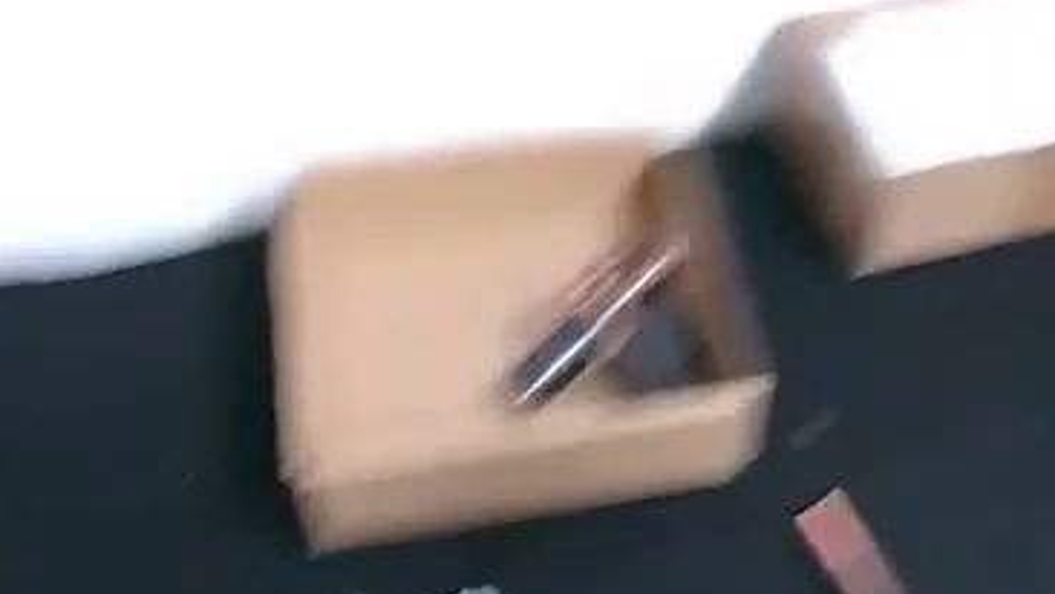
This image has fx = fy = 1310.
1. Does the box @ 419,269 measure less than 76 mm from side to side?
No
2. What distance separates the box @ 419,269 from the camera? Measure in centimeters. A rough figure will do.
53 cm
